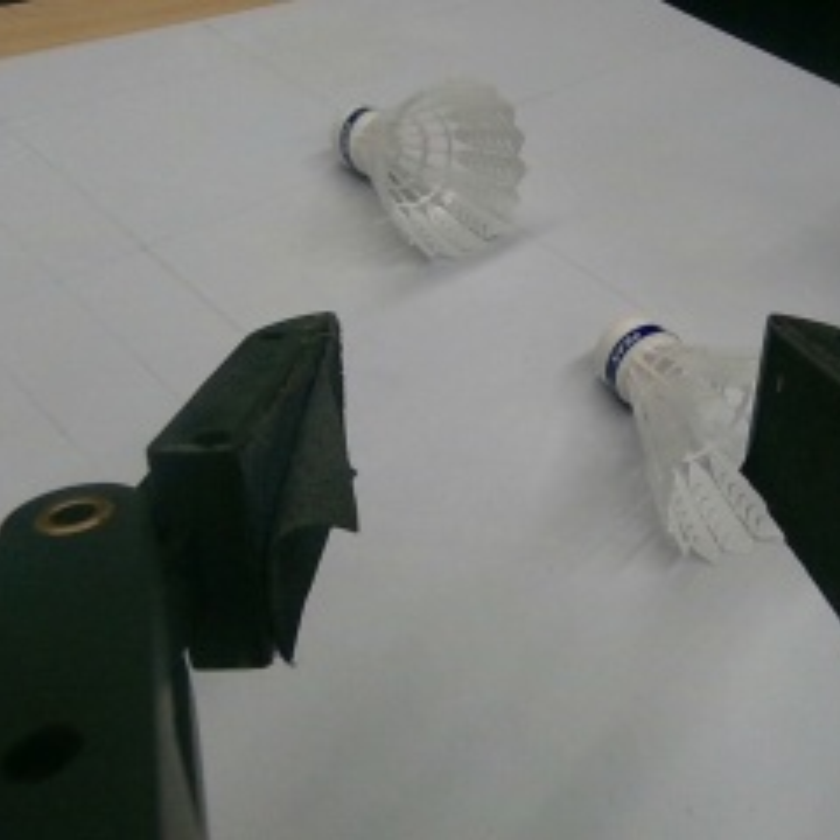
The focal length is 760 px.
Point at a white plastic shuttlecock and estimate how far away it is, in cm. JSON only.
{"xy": [435, 148], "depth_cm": 27.8}
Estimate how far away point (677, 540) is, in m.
0.210
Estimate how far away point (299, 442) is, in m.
0.087
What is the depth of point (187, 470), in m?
0.070
